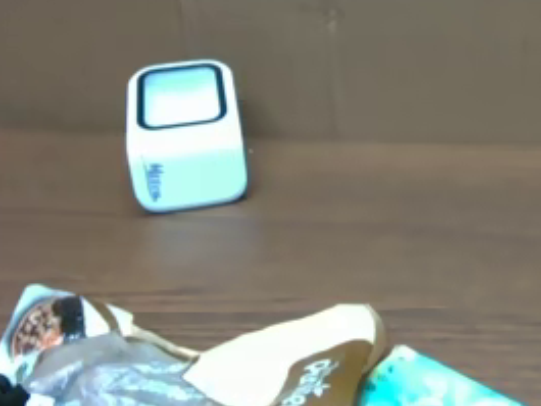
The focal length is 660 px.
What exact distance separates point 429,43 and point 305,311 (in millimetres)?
289

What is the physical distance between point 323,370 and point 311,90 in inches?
14.98

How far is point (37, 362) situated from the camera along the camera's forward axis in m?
0.35

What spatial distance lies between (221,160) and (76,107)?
0.28 metres

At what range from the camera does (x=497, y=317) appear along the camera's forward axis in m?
0.39

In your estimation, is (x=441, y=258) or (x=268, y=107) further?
(x=268, y=107)

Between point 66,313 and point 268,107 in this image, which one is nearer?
point 66,313

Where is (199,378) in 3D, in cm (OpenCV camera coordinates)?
(-3.2, 8.1, 32.0)

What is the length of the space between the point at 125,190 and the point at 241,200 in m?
0.11

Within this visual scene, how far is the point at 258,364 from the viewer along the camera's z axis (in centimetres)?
33.0

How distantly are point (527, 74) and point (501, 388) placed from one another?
324 mm

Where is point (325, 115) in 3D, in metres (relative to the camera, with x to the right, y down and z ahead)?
(0.055, -0.086, 0.645)

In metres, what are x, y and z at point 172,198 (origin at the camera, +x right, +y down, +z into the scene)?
(-0.076, -0.004, 0.546)

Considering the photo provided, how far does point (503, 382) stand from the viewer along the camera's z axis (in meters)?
0.34

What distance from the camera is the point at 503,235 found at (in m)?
0.46

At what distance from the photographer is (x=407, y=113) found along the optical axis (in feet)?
2.02

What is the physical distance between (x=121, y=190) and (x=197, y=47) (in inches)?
6.35

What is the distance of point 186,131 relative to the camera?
1.760ft

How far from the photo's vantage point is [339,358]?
312 mm

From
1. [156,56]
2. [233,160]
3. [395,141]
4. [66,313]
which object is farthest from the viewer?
[156,56]

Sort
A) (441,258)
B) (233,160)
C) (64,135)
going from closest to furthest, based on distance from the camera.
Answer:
(441,258) < (233,160) < (64,135)

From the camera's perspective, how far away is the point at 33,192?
621 mm

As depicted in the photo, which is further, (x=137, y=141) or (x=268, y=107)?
(x=268, y=107)
